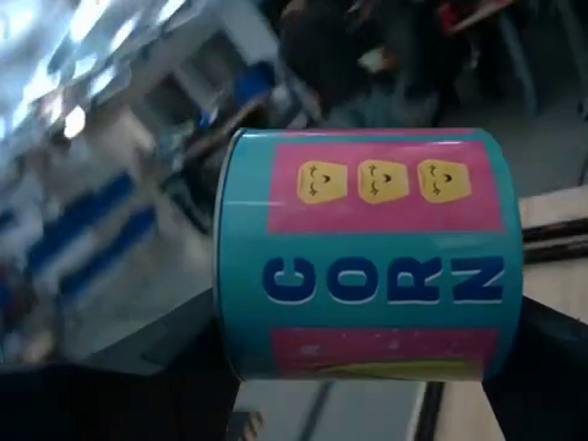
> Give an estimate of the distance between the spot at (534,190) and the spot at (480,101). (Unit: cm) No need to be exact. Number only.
149
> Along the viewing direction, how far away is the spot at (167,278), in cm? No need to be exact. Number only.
418
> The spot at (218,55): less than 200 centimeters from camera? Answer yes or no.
No
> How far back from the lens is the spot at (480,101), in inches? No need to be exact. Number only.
125
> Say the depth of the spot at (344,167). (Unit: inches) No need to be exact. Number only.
3
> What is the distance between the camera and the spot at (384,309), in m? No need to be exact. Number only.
0.07
